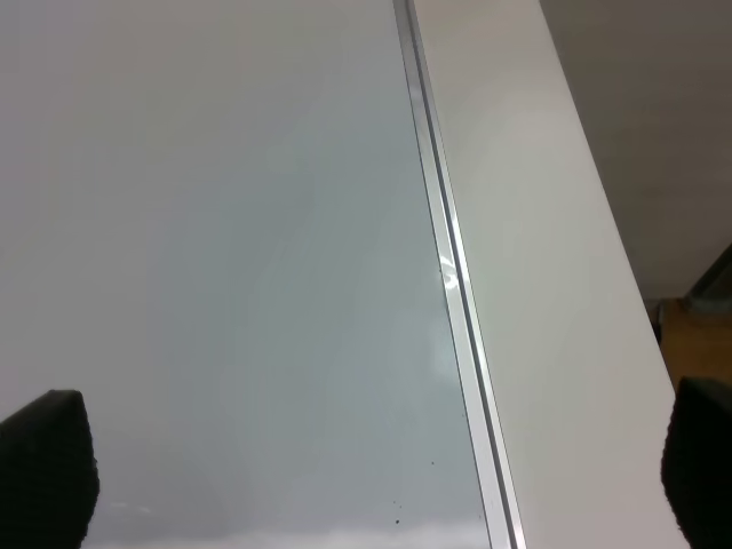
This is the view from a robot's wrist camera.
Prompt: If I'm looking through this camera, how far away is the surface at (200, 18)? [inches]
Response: The surface at (200, 18) sits about 22.2 inches away.

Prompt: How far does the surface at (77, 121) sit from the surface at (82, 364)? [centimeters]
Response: That's roughly 19.2 centimeters.

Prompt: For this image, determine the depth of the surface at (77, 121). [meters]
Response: It's about 0.481 meters away.

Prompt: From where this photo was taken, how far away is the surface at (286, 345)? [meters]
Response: Roughly 0.395 meters from the viewpoint.

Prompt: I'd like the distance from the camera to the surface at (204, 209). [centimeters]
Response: Its depth is about 44.6 centimeters.

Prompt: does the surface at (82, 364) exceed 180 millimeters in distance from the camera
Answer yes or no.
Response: Yes

